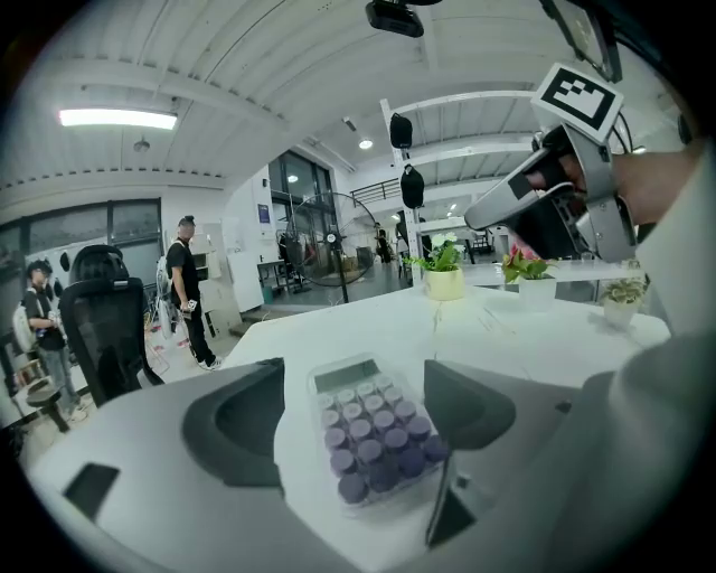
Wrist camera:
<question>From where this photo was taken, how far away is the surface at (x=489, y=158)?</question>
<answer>About 30.4in</answer>
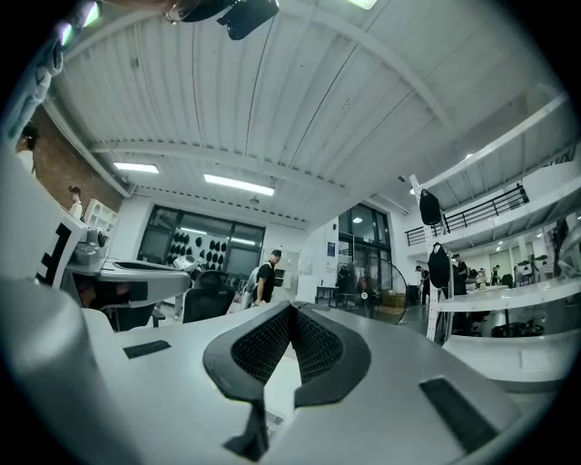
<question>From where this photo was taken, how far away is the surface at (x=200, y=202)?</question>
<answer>About 128.1in</answer>
